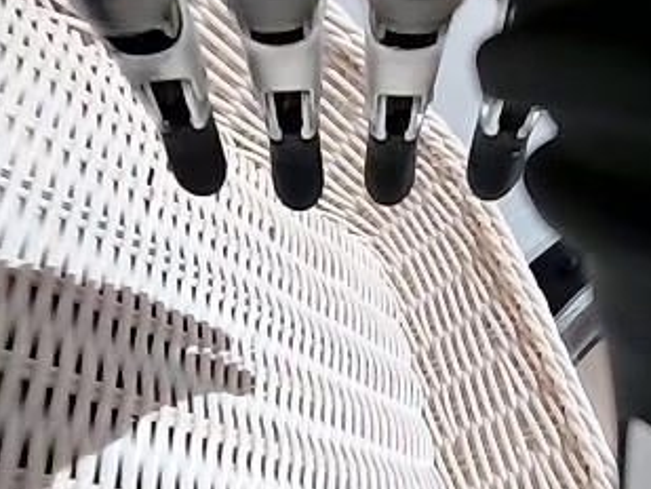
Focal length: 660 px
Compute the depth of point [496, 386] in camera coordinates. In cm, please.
approximately 27.1 centimeters
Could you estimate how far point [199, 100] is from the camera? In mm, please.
approximately 131 millimeters
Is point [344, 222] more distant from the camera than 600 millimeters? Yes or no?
no
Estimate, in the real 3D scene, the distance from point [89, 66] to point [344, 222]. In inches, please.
approximately 5.0 inches
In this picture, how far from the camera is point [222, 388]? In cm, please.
approximately 19.4 centimeters
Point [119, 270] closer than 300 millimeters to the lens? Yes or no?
yes
